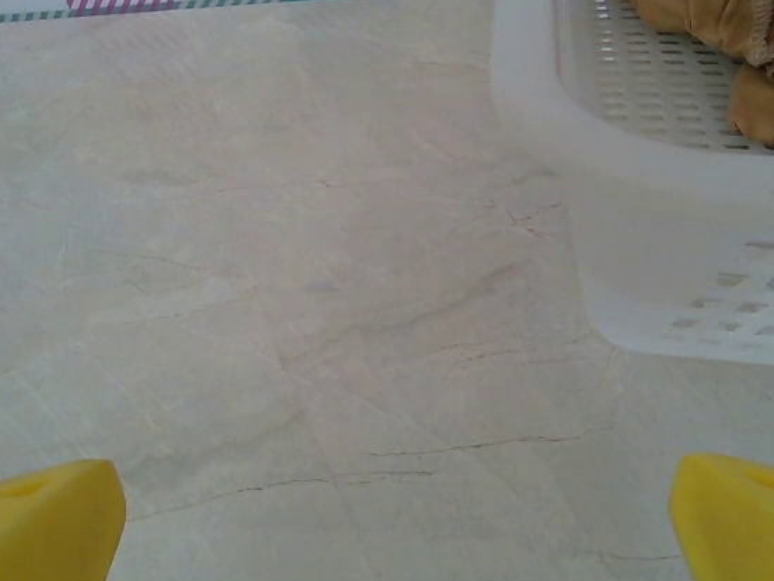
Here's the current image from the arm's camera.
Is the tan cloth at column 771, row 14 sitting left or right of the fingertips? right
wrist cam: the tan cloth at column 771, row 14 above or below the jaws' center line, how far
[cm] up by 7.1 centimeters
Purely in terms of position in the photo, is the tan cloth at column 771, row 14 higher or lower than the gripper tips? higher
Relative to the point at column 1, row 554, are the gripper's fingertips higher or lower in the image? higher
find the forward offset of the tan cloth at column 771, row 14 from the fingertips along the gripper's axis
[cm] roughly 18.0 centimeters
